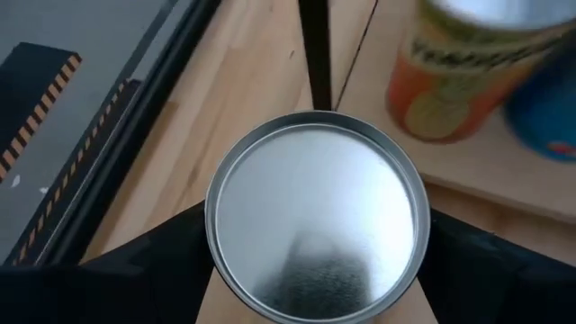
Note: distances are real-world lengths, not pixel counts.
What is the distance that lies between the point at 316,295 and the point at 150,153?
223 mm

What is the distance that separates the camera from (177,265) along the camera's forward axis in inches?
2.67

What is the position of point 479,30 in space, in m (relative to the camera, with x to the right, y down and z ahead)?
(0.069, -0.049, 0.105)

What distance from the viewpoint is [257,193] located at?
9.4 centimetres

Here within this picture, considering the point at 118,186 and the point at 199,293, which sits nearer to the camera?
the point at 199,293

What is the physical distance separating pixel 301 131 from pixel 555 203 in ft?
0.550

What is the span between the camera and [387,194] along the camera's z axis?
0.299 ft

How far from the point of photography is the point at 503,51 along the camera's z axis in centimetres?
11.3

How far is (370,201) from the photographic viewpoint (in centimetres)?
9.1

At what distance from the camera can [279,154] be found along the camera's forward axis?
0.323 feet

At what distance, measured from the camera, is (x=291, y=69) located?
0.267 meters

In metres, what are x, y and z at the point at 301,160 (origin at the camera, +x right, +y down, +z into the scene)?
(0.004, -0.001, 0.097)

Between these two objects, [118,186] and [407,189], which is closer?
[407,189]

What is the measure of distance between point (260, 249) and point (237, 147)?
3.4 cm

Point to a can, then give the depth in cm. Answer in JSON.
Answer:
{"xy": [314, 214], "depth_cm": 9.1}

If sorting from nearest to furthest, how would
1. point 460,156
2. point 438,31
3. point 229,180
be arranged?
point 229,180 → point 438,31 → point 460,156

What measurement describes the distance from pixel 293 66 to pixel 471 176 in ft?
0.564

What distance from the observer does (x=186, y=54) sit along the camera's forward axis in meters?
0.283
